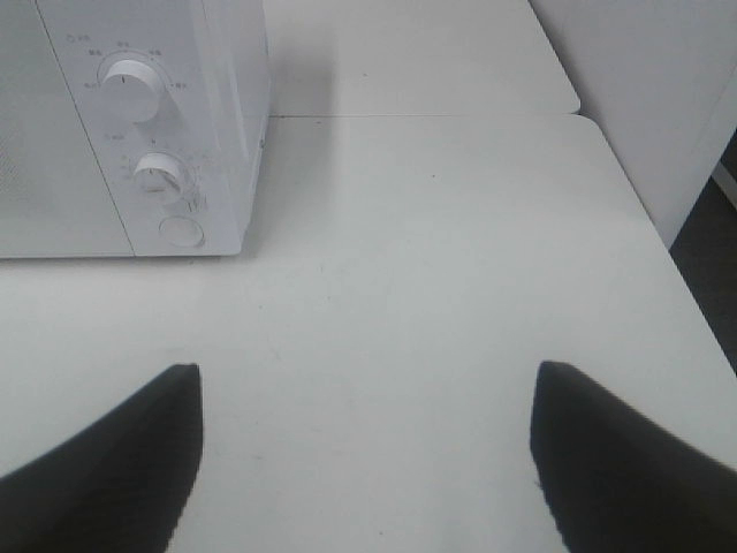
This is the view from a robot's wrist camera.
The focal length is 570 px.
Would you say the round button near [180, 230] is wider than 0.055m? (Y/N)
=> N
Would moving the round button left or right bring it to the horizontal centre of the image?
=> Right
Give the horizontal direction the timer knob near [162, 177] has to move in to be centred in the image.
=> Right
